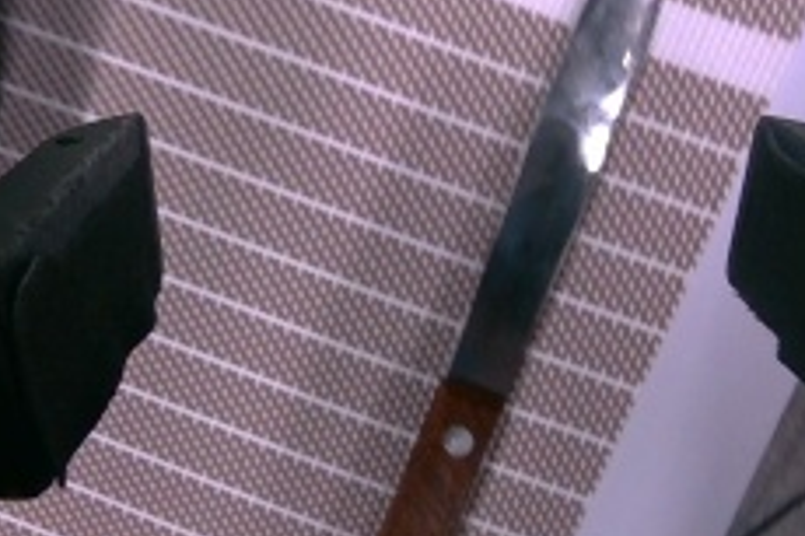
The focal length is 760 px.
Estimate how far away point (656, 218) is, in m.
0.151
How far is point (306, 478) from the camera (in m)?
0.162
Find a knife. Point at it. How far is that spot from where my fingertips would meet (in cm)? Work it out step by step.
Where the fingertips would meet: pixel (460, 203), depth ≈ 11.2 cm
Knife: pixel (607, 50), depth ≈ 14.5 cm
Ahead = object depth − fingertip depth = 14.5 − 11.2 = 3.3 cm
Right of the fingertips ≈ 3.1 cm
Down from the fingertips ≈ -2.9 cm
Distance = √(ahead² + right² + down²) = √(3.3² + 3.1² + (-2.9)²) = 5.4 cm
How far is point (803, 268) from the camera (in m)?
0.095
